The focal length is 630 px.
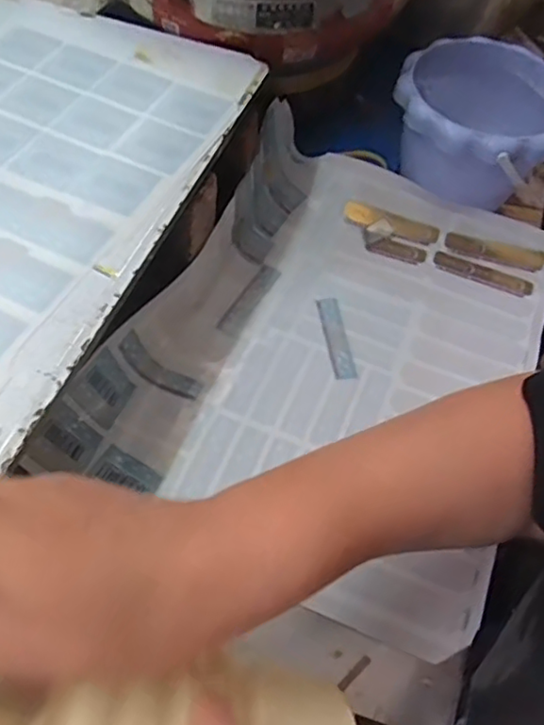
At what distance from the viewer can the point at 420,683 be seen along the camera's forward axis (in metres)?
0.39

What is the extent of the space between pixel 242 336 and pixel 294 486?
0.25 m

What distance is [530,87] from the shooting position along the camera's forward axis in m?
0.59

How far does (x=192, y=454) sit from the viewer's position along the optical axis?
464mm

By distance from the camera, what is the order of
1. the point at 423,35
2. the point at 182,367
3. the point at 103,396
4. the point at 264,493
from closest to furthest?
the point at 264,493 → the point at 103,396 → the point at 182,367 → the point at 423,35

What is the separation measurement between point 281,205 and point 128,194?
21.3 centimetres

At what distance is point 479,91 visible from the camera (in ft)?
2.01

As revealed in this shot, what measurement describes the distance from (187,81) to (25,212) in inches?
6.68

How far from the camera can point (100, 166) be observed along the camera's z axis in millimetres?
437

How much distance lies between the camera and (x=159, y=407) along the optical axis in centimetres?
48.2

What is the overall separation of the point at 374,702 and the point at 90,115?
447 millimetres

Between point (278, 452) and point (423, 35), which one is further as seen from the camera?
point (423, 35)

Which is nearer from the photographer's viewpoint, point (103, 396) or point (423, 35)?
point (103, 396)

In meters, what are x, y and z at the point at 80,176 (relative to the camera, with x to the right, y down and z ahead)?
(-0.130, -0.126, 0.431)

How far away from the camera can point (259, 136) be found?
21.58 inches

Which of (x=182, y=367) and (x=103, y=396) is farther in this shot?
(x=182, y=367)

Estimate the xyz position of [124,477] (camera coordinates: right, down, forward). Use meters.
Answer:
(-0.105, 0.083, 0.447)

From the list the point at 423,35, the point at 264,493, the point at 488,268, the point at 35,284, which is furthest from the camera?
the point at 423,35

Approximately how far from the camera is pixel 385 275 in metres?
0.57

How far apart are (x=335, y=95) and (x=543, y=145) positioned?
260 mm

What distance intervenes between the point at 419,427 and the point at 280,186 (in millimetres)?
347

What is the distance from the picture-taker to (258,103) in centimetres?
53.7

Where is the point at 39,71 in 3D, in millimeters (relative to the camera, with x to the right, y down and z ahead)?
(-179, -224, 491)
